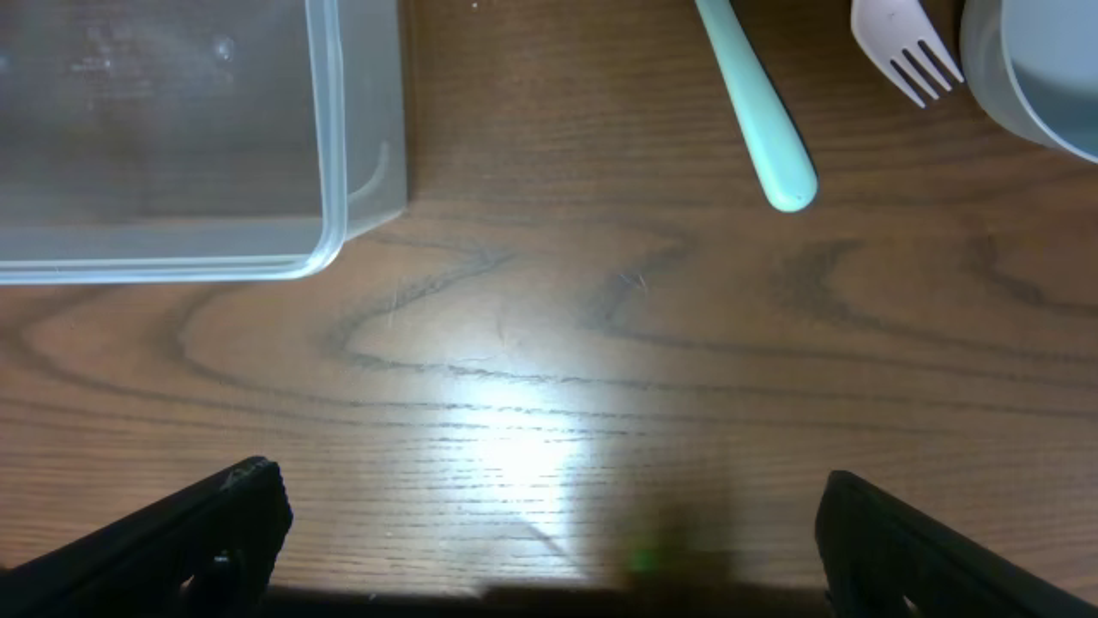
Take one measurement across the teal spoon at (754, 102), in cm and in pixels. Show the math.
Real size ≈ 1.8 cm
Edges: (735, 110), (775, 94)
Apparent size = √((775 - 735)² + (110 - 94)²) = 43 px
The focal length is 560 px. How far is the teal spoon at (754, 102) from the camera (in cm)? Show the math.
Depth = focal length × real size / apparent size = 560 × 1.8 / 43 = 23.4 cm
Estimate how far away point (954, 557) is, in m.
0.066
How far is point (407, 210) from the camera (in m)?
0.268
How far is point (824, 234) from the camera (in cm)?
25.0
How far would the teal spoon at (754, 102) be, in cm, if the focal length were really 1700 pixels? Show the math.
Depth = focal length × real size / apparent size = 1700 × 1.8 / 43 = 71.2 cm
